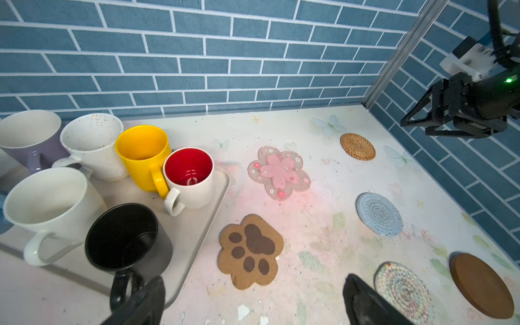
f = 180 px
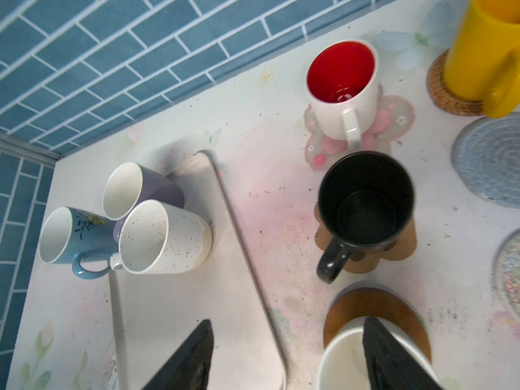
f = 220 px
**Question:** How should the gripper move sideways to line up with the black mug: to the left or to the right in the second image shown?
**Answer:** Right.

